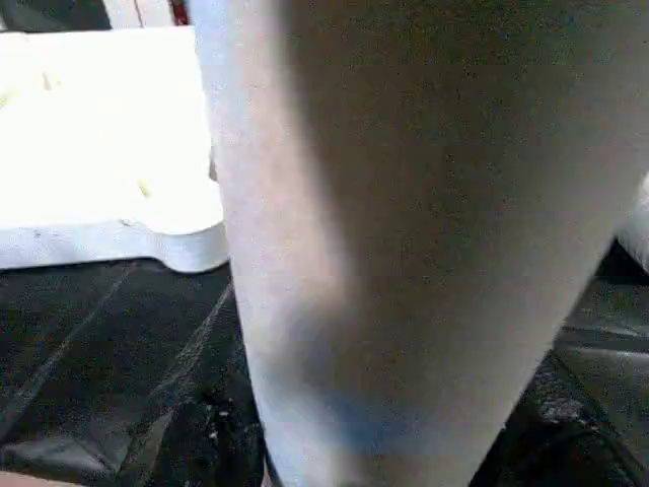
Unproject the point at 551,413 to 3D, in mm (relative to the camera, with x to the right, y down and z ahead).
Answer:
(41, 30, 72)

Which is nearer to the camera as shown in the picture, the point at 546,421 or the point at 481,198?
the point at 481,198

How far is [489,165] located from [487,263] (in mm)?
12

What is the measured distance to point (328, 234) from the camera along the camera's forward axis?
4.5cm

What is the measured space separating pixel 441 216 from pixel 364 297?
14mm

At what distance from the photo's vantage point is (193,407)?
0.069 m

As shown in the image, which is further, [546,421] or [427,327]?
[546,421]

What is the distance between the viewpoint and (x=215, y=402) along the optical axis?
72 mm

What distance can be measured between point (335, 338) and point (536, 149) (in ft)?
0.106

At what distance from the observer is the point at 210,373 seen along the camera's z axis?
0.242 feet

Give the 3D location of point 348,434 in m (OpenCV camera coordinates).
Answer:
(0.004, 0.031, 0.066)

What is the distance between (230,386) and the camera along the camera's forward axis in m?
0.075

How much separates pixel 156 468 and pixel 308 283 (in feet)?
0.132

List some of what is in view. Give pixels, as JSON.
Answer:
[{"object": "leg", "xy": [407, 222]}]

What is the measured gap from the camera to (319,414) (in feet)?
0.210

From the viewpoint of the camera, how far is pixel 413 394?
57 mm

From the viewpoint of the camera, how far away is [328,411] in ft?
0.207
